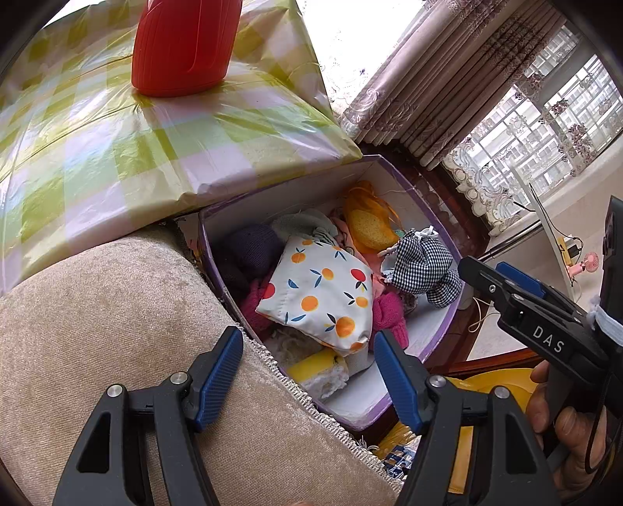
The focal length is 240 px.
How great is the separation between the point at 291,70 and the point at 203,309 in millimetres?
350

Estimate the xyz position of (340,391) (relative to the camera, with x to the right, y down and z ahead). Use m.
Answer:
(0.042, 0.159, 0.277)

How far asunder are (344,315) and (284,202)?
0.164 meters

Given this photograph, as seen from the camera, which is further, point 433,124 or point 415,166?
point 415,166

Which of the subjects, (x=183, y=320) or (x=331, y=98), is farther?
(x=331, y=98)

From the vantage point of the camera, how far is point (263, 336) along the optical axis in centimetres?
25.1

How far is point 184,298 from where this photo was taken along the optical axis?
0.372 feet

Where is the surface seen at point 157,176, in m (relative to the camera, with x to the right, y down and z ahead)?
(-0.122, -0.074, 0.158)

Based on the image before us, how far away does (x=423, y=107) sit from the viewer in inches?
46.91

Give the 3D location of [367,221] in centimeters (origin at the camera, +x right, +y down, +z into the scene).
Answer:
(9.3, -7.1, 35.5)

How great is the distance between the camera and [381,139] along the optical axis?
1296 mm

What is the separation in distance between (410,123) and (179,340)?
1.870 m

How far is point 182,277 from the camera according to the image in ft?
0.423

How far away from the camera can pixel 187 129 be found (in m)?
0.189

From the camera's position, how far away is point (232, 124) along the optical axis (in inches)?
8.36

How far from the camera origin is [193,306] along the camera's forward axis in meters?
0.113

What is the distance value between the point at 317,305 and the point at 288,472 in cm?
15.6

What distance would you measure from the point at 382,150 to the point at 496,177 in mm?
932

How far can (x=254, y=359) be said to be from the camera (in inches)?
4.74

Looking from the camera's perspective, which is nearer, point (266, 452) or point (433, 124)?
point (266, 452)

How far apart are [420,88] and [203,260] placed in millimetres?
1370

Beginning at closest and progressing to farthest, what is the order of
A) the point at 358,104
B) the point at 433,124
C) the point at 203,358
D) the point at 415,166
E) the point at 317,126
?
the point at 203,358 < the point at 317,126 < the point at 358,104 < the point at 433,124 < the point at 415,166

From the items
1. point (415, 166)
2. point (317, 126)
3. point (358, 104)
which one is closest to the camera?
point (317, 126)
